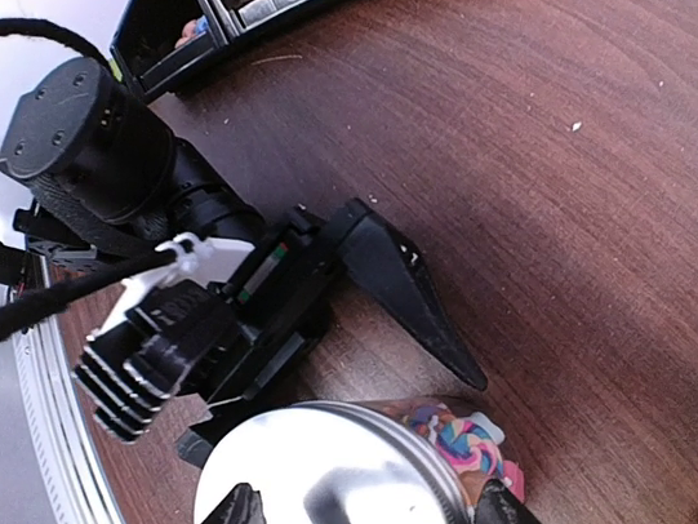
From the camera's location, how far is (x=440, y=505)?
83 mm

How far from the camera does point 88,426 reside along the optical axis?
1.087 ft

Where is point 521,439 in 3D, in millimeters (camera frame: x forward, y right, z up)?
(166, 74, -76)

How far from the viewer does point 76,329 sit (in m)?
0.377

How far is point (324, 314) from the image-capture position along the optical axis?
0.232 m

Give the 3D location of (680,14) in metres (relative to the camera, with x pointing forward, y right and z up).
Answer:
(0.166, 0.182, 0.138)

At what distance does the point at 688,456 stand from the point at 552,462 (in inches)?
2.36

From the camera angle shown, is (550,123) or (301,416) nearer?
(301,416)

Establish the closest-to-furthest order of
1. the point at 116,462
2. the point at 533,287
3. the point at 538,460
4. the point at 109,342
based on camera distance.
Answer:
the point at 109,342, the point at 538,460, the point at 533,287, the point at 116,462

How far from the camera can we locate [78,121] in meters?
0.135

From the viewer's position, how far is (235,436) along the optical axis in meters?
0.114

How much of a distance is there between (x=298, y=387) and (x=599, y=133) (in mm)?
202

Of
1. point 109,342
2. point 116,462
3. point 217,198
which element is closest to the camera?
point 109,342

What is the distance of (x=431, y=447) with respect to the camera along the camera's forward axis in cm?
9.6

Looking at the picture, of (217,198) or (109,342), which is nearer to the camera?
(109,342)

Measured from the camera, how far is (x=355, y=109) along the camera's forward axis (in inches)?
10.18

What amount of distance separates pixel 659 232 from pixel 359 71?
20.1 centimetres

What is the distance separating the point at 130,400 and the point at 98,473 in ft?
1.029

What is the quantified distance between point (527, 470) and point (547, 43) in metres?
0.217

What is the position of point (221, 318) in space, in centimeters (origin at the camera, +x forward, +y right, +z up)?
(12.8, -3.9, -1.7)

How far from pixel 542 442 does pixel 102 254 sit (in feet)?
0.778

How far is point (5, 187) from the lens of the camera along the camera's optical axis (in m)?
0.189
